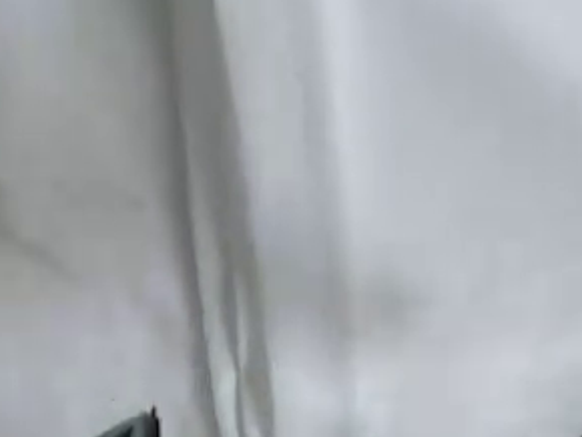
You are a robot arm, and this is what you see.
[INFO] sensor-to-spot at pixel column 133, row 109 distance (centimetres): 14.9
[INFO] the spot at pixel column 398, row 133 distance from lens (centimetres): 15.2
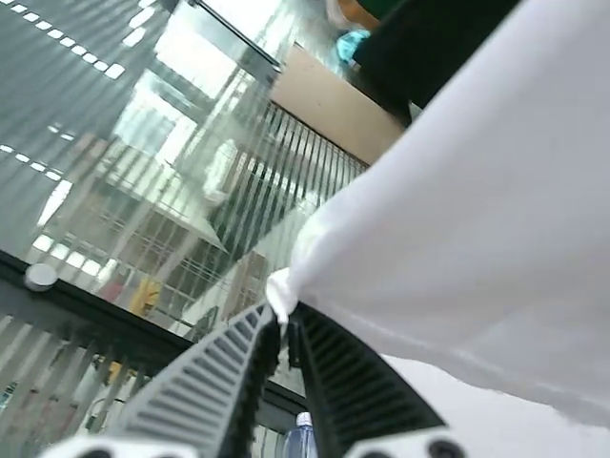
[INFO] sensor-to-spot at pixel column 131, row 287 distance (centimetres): 66.2
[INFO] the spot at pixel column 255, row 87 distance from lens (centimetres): 134.4
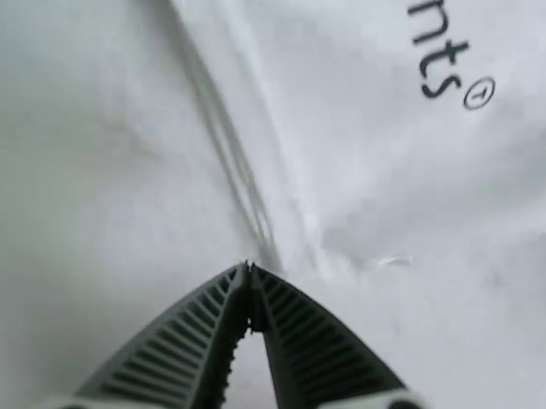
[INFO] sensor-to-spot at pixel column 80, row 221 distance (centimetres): 17.9
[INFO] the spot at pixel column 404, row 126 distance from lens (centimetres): 15.9
